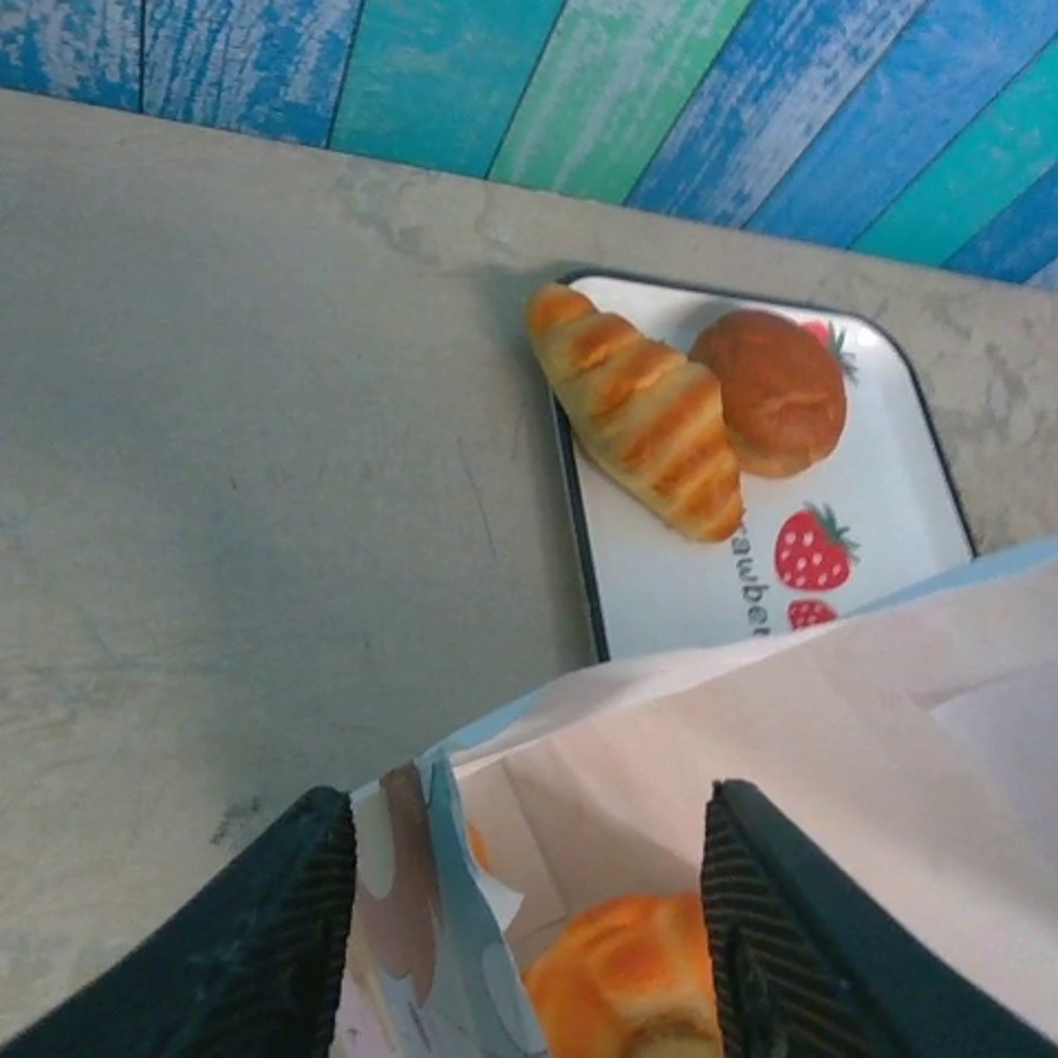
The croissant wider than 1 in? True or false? True.
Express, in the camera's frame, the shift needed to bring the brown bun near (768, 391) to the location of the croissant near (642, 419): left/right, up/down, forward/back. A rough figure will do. Left by 3 in, down by 1 in and back by 2 in.
